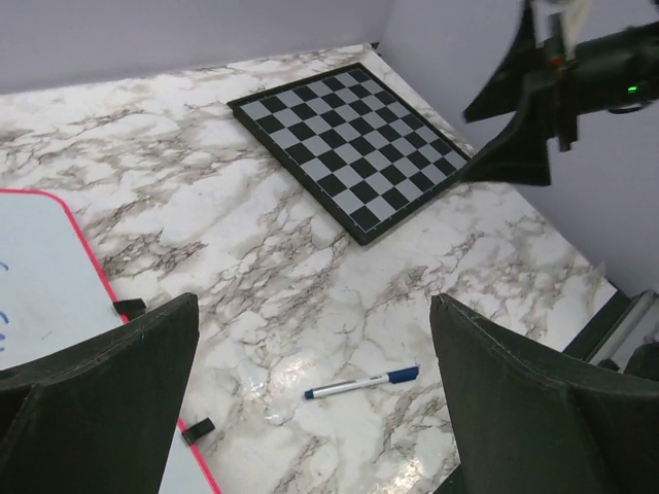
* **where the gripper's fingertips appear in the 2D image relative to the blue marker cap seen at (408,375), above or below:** Above.
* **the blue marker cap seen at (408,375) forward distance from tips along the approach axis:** 11.2 cm.
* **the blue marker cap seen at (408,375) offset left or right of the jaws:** Right 9.6 cm.
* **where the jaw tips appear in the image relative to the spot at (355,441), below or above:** Above.
